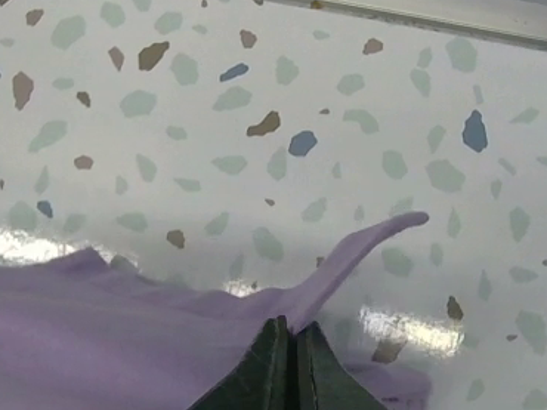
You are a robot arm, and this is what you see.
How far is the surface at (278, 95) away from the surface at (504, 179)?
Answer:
12.5 cm
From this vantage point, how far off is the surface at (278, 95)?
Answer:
31.6 cm
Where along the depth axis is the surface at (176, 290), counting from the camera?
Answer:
29.7 cm
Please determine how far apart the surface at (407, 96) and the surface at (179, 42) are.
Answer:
12.6 cm
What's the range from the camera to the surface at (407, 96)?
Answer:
30.9 cm
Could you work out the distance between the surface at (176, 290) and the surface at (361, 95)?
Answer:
14.0 cm
